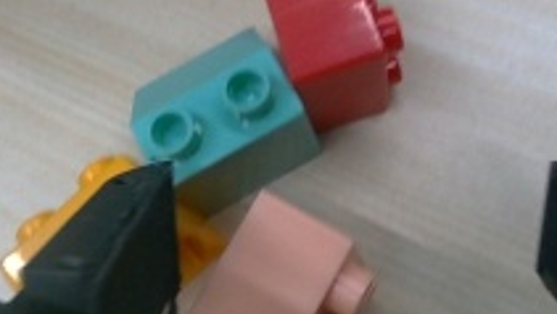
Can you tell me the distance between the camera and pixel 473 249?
0.124 m

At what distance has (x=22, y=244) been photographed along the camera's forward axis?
0.325 ft

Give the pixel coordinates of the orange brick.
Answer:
(51, 228)

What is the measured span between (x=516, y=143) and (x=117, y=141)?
0.319ft

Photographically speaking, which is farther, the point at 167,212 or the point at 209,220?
the point at 209,220

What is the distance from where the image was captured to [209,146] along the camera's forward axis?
11.1 centimetres

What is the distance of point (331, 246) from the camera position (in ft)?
0.324

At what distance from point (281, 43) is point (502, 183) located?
59 mm

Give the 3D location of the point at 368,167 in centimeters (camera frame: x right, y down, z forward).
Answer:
(2.1, 0.2, 13.4)

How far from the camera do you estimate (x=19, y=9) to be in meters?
0.166

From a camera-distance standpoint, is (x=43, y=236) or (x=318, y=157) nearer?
(x=43, y=236)

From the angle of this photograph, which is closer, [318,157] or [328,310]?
[328,310]

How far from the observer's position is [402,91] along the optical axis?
0.137m

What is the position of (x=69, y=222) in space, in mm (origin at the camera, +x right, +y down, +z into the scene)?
(-27, 8, 75)

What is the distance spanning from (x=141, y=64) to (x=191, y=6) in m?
0.021

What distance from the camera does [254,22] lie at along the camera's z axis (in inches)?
5.91

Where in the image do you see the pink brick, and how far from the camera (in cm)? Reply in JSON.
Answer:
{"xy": [273, 307], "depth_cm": 9.8}

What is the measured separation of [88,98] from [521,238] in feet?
0.368

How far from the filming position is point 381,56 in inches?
4.29
